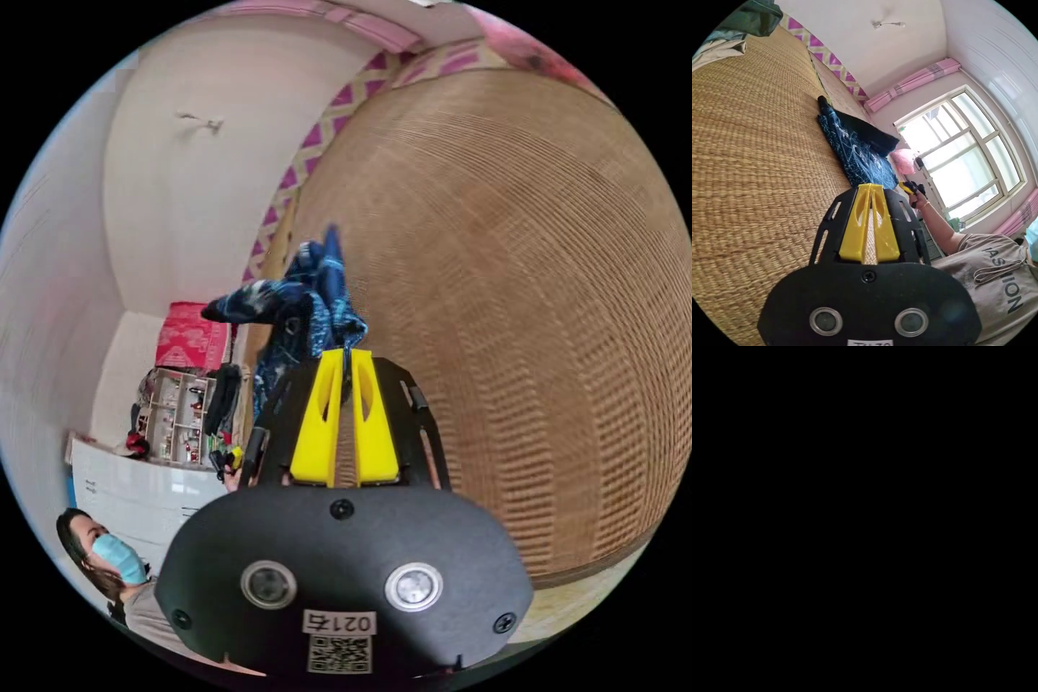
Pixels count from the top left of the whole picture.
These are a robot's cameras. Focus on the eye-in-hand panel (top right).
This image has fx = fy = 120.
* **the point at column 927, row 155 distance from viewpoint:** 7.0 feet
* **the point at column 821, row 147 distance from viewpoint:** 0.9 feet
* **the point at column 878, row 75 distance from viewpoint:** 6.6 feet
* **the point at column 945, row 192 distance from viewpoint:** 6.4 feet
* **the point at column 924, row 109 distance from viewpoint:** 7.1 feet
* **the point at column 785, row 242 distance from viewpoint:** 0.3 feet
